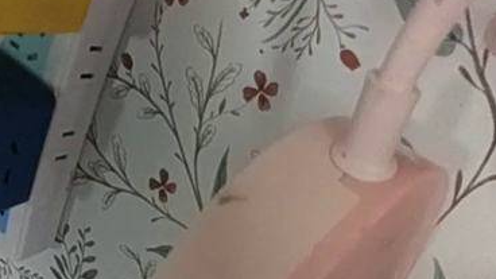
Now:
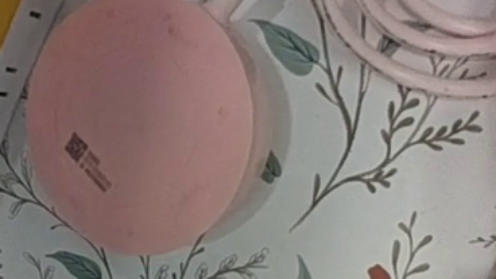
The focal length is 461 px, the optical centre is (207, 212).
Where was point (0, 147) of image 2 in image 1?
[88, 132]
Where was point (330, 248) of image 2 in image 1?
[470, 252]
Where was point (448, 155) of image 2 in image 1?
out of view
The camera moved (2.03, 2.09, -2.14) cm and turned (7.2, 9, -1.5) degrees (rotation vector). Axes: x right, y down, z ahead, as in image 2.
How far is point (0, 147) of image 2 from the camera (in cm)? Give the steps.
In image 1: (88, 132)
Lens distortion: too large to triangulate
Depth by eye ≈ 23.0 cm
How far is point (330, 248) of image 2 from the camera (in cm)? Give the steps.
In image 1: (470, 252)
Lens distortion: too large to triangulate
Depth by eye ≈ 17.6 cm
